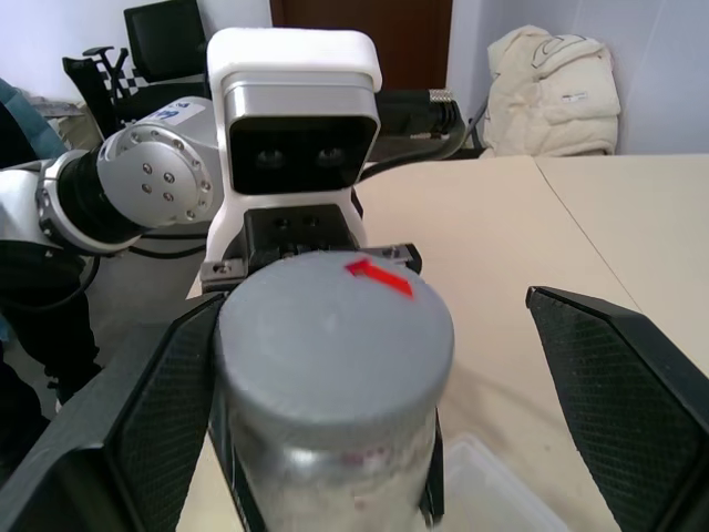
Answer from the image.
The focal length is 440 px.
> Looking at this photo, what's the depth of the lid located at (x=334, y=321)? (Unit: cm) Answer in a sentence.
The camera is separated from the lid located at (x=334, y=321) by 8.5 cm.
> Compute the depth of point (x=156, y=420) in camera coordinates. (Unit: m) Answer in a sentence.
From the lens, point (x=156, y=420) is about 0.064 m away.
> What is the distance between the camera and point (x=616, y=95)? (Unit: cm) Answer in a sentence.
Point (x=616, y=95) sits 92.7 cm from the camera.
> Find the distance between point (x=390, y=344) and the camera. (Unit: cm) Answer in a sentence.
Point (x=390, y=344) appears at a camera distance of 8.1 cm.
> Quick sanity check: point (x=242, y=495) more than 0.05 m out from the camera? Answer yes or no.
Yes
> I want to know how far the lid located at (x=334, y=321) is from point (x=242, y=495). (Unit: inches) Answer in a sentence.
The 3D distance between the lid located at (x=334, y=321) and point (x=242, y=495) comes to 2.2 in.
